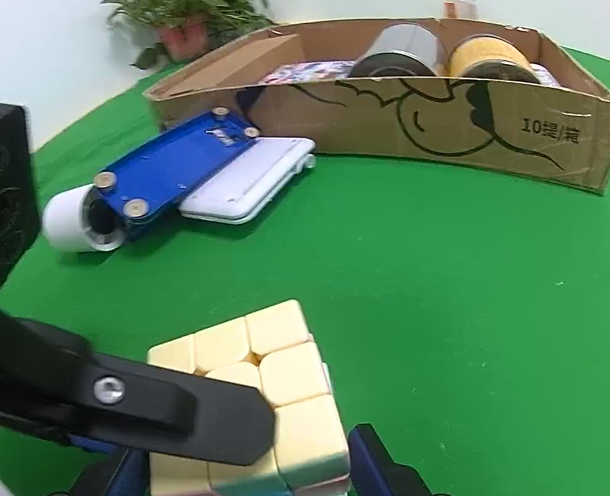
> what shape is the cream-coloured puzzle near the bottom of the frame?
a cube
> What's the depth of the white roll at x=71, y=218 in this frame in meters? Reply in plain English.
The scene depth at the white roll at x=71, y=218 is 0.251 meters.
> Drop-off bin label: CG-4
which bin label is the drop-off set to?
CG-4
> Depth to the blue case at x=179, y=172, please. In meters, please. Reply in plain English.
Looking through the camera, the blue case at x=179, y=172 is about 0.273 meters away.
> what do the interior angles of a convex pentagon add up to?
They add up to 540 degrees.
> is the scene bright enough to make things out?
Yes, it's brightly lit and the main objects are easy to see.
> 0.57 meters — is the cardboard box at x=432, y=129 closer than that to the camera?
yes
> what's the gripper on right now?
a puzzle cube
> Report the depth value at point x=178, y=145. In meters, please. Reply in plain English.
Measured from the camera, point x=178, y=145 is 0.288 meters away.
